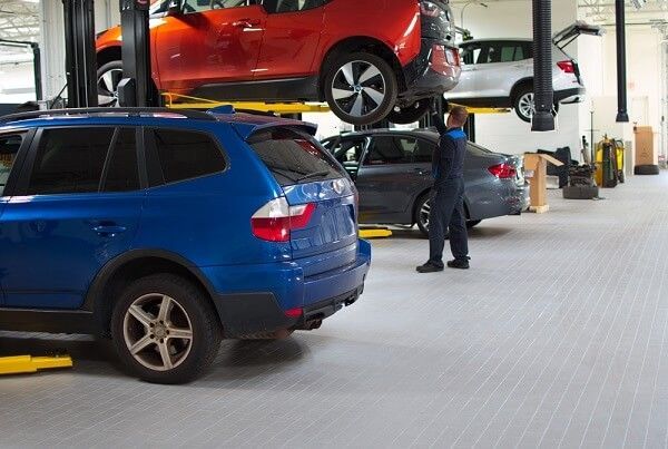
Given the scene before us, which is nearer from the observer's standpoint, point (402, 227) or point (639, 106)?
point (402, 227)

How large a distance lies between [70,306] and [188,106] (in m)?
4.49

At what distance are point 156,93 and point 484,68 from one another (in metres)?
9.38

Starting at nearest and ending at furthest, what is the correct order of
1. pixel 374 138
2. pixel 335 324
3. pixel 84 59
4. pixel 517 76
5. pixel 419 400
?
pixel 419 400
pixel 335 324
pixel 84 59
pixel 374 138
pixel 517 76

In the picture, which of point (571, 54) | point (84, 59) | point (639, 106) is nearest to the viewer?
point (84, 59)

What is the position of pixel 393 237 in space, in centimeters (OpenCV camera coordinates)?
(80, 18, 1204)

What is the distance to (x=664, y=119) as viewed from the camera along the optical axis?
34.9 meters

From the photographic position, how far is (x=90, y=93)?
809 centimetres

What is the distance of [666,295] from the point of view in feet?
24.8

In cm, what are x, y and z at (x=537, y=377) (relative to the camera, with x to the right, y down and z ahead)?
(116, 87, 508)

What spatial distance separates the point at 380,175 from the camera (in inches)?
454

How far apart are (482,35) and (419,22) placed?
55.3 feet

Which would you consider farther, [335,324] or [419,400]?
[335,324]

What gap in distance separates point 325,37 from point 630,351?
4.32m

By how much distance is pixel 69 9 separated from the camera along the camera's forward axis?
26.1ft

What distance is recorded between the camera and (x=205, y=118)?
16.6ft

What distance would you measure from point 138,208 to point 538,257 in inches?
240

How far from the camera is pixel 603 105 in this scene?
2652 cm

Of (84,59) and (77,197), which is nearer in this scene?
(77,197)

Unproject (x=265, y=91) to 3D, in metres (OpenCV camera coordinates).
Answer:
(-0.68, -1.31, 8.84)

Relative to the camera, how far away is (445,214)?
8922mm

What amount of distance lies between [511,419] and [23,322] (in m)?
2.81

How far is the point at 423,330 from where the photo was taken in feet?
20.8
